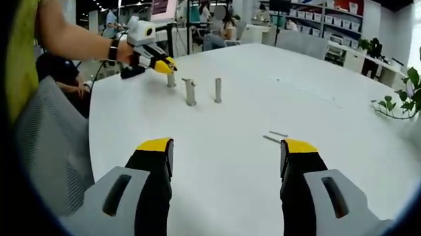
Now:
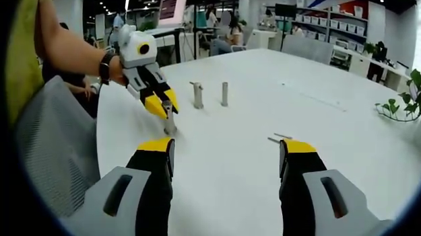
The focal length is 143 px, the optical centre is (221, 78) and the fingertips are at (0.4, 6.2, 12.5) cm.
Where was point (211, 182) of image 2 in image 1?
[208, 183]
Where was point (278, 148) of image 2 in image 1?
[279, 147]
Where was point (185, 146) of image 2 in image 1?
[180, 144]
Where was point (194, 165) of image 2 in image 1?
[189, 164]
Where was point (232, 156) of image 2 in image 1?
[227, 155]
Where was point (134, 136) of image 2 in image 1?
[127, 135]
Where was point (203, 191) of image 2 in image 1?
[200, 192]
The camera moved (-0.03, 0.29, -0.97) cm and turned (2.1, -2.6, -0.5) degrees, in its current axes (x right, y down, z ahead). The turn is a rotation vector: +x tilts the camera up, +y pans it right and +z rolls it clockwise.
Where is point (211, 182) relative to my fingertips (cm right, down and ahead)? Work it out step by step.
Match in image 1: (208, 183)
Lens distortion: too large to triangulate
Depth by eye ≈ 16.8 cm
Right of the camera ≈ -1.4 cm
Down from the camera ≈ 15.2 cm
From the fingertips = (right, down, depth) - fingertips = (-1.4, 15.2, 16.8) - (0.4, 6.2, 12.5) = (-1.8, 9.0, 4.3) cm
Between the fingers? no
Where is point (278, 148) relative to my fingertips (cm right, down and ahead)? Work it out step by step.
Match in image 1: (279, 147)
Lens distortion: too large to triangulate
Depth by eye ≈ 22.8 cm
Right of the camera ≈ 10.6 cm
Down from the camera ≈ 12.9 cm
From the fingertips = (right, down, depth) - fingertips = (10.6, 12.9, 22.8) - (0.4, 6.2, 12.5) = (10.2, 6.7, 10.3) cm
Between the fingers? no
